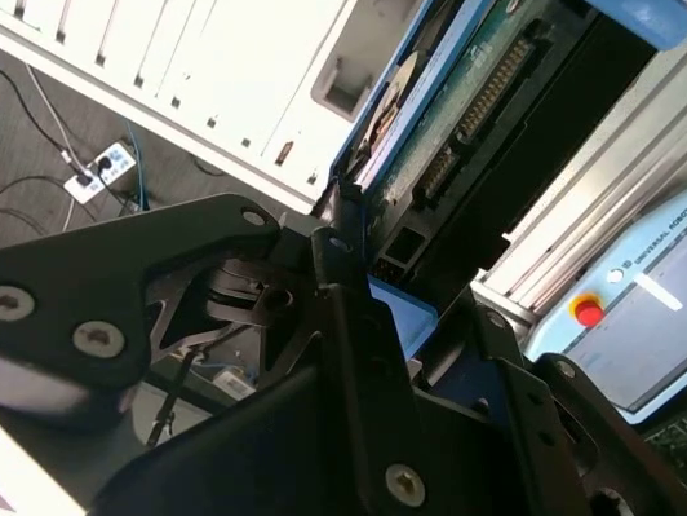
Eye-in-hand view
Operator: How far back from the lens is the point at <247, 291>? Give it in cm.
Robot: 11.1cm.
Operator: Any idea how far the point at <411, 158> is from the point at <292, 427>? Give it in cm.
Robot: 8.3cm.
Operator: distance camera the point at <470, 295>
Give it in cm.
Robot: 13.2cm.
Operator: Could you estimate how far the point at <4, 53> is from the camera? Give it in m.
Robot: 1.338m.
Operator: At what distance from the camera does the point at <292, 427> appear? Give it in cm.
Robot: 7.3cm.
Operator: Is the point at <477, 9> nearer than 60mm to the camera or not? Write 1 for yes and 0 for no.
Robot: 0
